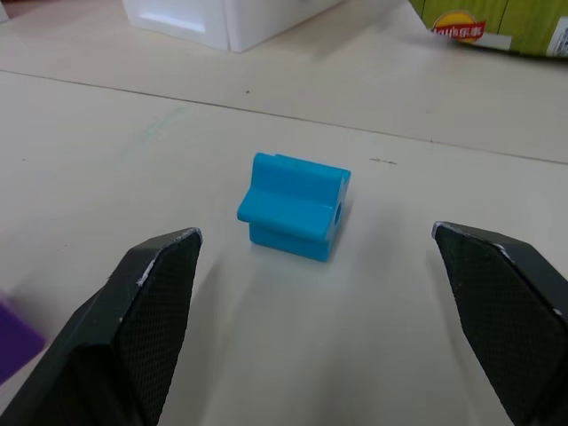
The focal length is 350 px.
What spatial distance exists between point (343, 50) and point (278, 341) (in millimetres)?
226

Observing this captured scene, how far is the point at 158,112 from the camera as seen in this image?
0.197m

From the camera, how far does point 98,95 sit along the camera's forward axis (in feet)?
0.705

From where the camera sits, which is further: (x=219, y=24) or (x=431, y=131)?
(x=219, y=24)

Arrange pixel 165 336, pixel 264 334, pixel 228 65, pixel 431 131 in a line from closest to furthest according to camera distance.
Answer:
pixel 165 336 < pixel 264 334 < pixel 431 131 < pixel 228 65

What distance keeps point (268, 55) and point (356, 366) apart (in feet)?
0.743

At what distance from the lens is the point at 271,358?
99mm

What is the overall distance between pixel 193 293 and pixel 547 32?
25.9 cm

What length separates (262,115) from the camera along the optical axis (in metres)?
0.190

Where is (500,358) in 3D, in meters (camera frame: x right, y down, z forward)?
(0.045, 0.031, 0.071)

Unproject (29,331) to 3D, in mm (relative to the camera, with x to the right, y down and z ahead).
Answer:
(-73, 35, 99)

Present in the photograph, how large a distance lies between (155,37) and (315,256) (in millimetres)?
264

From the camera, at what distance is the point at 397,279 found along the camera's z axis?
0.377 feet

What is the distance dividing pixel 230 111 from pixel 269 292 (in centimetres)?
11.8

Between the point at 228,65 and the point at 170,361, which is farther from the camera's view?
the point at 228,65

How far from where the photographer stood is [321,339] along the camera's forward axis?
0.102 meters

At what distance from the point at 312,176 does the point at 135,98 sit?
0.152 meters

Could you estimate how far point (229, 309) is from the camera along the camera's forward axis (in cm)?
11.1

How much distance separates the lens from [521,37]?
0.732 feet

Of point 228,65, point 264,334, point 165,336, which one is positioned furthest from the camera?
point 228,65

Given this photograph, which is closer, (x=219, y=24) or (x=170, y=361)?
(x=170, y=361)

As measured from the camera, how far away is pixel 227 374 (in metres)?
0.095

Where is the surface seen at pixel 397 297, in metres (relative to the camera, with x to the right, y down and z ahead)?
(0.036, 0.028, 0.109)
